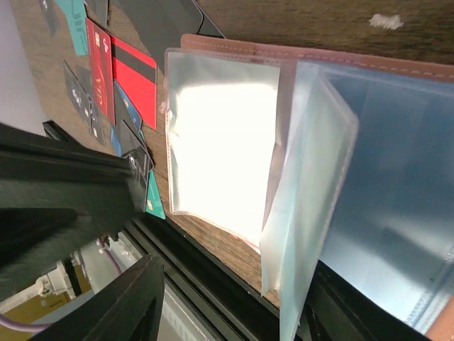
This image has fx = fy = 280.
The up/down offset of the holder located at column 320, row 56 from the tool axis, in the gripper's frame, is 0.067 m up.
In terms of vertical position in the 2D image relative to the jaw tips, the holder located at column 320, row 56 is further up.
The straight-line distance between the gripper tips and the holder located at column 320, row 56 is 0.083 m.
